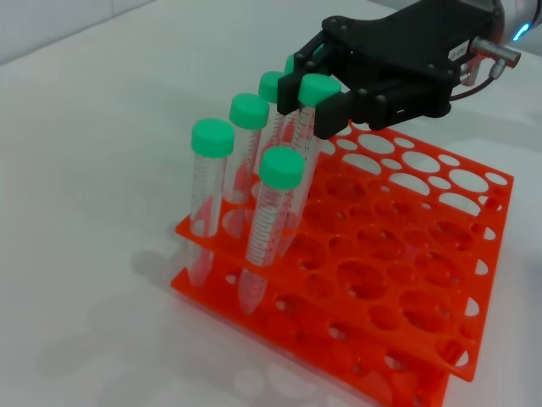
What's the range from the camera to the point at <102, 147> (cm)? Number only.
40.6
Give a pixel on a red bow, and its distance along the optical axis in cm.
Not visible.
